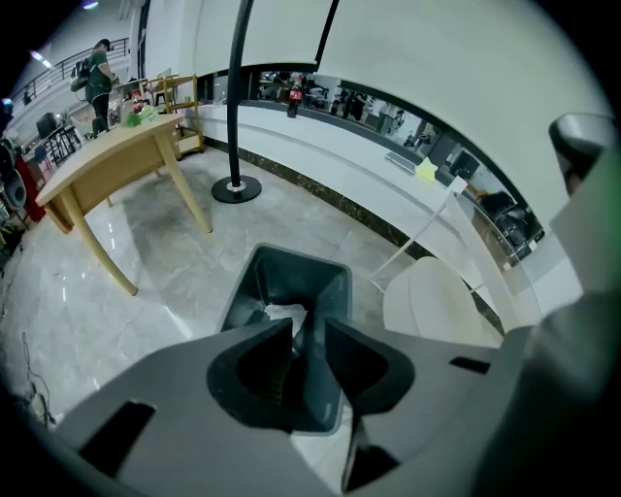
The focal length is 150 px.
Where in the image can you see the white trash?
[281, 312]

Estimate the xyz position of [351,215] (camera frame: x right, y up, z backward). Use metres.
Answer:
(0.257, 0.207, -0.872)

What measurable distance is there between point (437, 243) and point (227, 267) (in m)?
1.034

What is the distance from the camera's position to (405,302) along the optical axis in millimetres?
406

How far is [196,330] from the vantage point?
371mm

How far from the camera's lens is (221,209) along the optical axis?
70.6 cm

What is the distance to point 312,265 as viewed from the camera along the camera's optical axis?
0.956 feet

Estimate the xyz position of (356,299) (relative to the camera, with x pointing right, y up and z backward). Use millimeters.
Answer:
(191, -209, -569)

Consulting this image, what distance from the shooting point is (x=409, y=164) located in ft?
1.986

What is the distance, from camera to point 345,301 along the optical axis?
0.242 meters

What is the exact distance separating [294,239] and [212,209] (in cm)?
47.8

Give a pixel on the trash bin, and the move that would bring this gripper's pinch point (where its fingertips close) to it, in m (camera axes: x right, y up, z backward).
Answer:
(291, 277), offset (-0.050, -0.012, -0.222)

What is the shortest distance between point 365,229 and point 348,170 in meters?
0.352

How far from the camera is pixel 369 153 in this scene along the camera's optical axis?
59.8 cm

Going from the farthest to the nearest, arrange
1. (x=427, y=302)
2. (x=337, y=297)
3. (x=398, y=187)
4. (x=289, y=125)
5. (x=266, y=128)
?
(x=266, y=128)
(x=289, y=125)
(x=398, y=187)
(x=427, y=302)
(x=337, y=297)

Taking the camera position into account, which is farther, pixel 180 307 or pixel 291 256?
pixel 180 307

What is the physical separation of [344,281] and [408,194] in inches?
24.53

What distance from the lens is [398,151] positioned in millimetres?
728
